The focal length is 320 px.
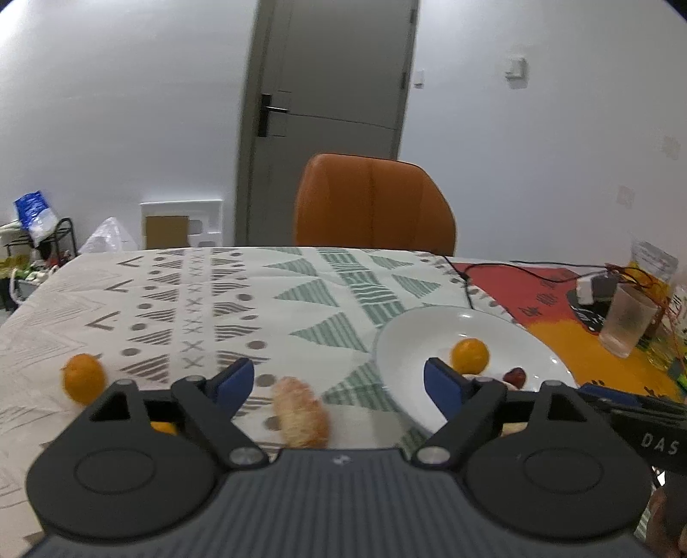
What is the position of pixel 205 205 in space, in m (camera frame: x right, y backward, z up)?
(-0.712, -1.537, 0.425)

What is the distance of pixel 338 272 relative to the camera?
471mm

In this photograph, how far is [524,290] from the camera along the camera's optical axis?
1.781ft

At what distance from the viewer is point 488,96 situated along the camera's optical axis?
1.004m

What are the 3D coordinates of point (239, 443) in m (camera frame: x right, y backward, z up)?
(-0.023, -0.063, -0.035)

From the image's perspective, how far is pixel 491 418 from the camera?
7.9 cm

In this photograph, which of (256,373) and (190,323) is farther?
(190,323)

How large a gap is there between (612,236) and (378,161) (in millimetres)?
705

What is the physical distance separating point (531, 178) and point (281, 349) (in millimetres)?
1001

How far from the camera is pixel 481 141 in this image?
1.094 meters

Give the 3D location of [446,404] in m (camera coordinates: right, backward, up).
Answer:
(0.042, -0.118, -0.047)

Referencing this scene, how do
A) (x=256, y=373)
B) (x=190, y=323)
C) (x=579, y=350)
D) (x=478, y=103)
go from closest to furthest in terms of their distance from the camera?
1. (x=256, y=373)
2. (x=190, y=323)
3. (x=579, y=350)
4. (x=478, y=103)

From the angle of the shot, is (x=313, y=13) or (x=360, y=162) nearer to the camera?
(x=360, y=162)

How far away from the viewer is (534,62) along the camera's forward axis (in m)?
0.740

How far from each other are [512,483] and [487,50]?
1.452m

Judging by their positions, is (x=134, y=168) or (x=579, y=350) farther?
(x=134, y=168)

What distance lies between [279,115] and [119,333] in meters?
1.508

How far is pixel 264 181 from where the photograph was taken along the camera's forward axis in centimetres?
160.0

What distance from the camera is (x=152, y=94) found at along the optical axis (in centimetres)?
119.3

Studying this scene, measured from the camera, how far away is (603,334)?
1.289ft

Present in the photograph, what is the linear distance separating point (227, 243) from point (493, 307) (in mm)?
1524

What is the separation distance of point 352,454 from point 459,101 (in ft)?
4.918

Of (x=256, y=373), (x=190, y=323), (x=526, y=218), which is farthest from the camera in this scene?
(x=526, y=218)
